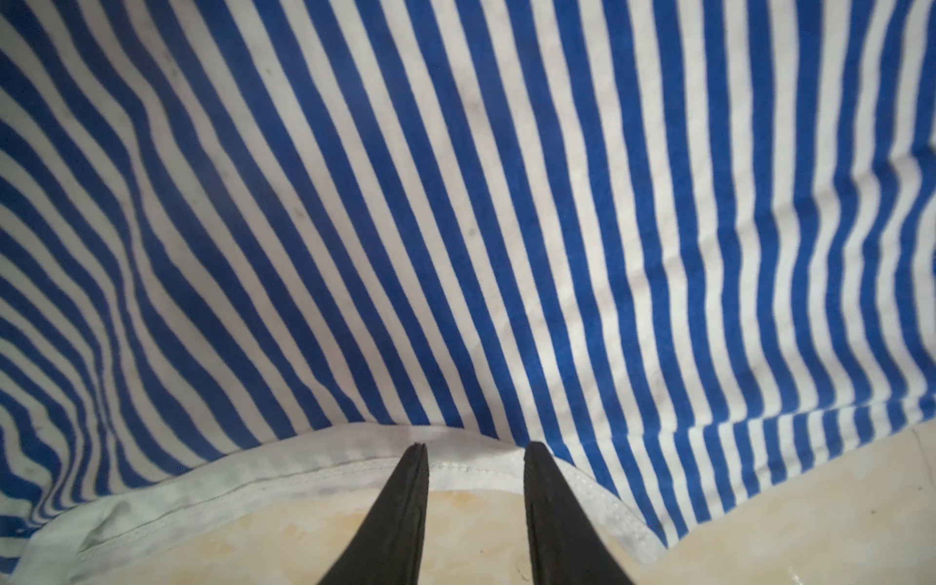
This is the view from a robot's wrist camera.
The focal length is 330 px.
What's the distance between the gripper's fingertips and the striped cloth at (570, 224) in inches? 2.8 inches
